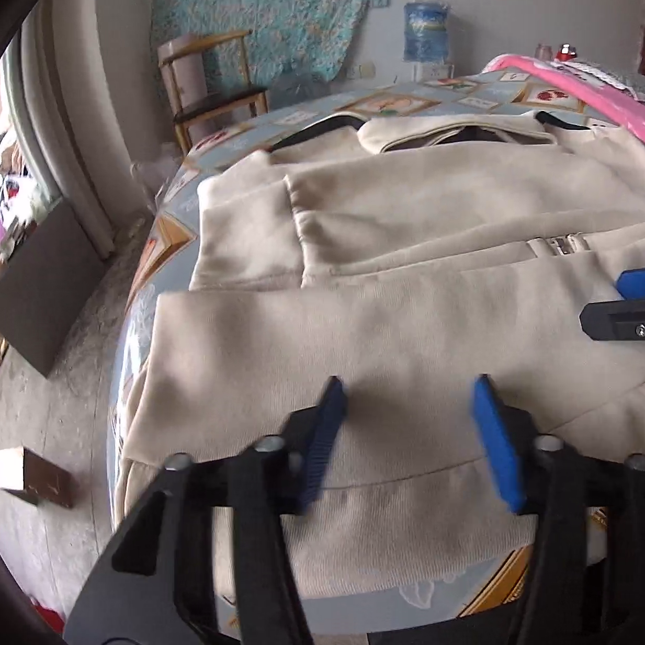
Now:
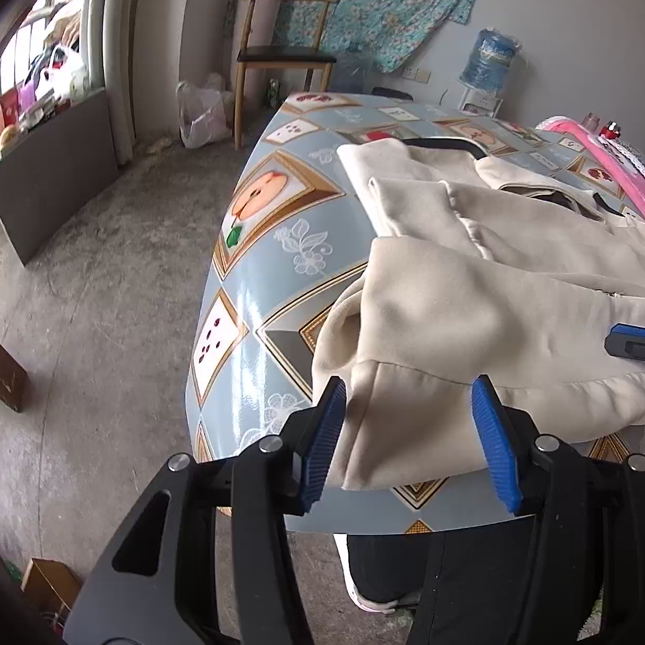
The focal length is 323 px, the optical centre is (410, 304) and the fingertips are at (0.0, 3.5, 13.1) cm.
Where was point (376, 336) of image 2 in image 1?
[135, 429]
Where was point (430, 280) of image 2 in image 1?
[204, 343]
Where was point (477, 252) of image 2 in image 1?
[297, 258]
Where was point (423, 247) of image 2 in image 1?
[198, 300]
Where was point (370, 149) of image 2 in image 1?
[227, 175]
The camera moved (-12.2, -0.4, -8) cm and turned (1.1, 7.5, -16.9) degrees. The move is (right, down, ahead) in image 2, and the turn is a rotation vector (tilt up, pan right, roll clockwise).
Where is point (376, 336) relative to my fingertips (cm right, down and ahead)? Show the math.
In image 1: (135, 429)
Lens distortion: too large to triangulate
Depth: about 15.7 cm
Right of the camera = (x - centre x) * depth / focal length = (376 - 410) * 15.7 / 323 = -1.7 cm
Down from the camera = (y - centre y) * depth / focal length = (336 - 304) * 15.7 / 323 = 1.6 cm
From the fingertips = (right, down, depth) - fingertips = (-1.7, 1.6, 15.7) - (0.0, 3.5, 13.1) = (-1.7, -1.9, 2.6) cm
Between the fingers? no
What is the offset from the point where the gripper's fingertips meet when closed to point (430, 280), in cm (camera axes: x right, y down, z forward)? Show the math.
In image 1: (204, 343)
Lens distortion: too large to triangulate
Depth: about 19.0 cm
Right of the camera = (x - centre x) * depth / focal length = (430 - 410) * 19.0 / 323 = 1.2 cm
Down from the camera = (y - centre y) * depth / focal length = (280 - 304) * 19.0 / 323 = -1.4 cm
From the fingertips = (right, down, depth) - fingertips = (1.2, -1.4, 19.0) - (0.0, 3.5, 13.1) = (1.2, -4.9, 5.9) cm
Between the fingers? no
